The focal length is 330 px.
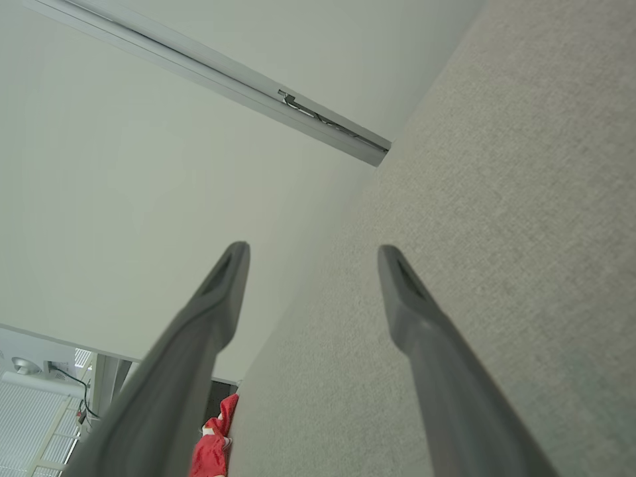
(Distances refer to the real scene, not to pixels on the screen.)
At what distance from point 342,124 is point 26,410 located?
3232 millimetres

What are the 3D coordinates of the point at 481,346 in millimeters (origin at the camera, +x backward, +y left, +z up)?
(-170, -86, -57)

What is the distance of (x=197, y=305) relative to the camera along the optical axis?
8.0cm

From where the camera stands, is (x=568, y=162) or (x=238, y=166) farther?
(x=238, y=166)

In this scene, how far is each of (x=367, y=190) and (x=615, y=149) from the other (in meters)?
0.27

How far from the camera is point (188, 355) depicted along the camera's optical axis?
6.8cm

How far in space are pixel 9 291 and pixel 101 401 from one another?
2.955ft

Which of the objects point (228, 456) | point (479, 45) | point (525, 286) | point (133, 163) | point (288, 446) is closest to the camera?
point (525, 286)

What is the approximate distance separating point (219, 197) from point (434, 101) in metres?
0.53

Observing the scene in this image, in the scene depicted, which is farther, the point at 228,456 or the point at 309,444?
the point at 228,456

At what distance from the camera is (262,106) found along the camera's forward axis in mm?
620

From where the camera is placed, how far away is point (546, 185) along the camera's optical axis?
6.55 inches

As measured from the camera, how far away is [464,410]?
0.188 ft

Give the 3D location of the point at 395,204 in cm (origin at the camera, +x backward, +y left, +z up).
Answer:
(-30.8, -7.3, 3.3)

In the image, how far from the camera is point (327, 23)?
1.767ft

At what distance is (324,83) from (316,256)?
41.2 cm

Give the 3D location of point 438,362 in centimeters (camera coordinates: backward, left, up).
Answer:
(-6.6, -2.5, -2.6)

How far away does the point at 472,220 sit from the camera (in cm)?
20.6

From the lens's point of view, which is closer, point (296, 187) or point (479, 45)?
point (479, 45)

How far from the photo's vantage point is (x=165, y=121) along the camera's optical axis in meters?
0.63

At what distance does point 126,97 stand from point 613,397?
2.461ft

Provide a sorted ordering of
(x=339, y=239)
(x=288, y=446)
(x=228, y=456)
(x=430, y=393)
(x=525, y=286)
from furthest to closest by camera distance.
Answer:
(x=228, y=456)
(x=339, y=239)
(x=288, y=446)
(x=525, y=286)
(x=430, y=393)

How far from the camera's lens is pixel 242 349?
3.559 ft
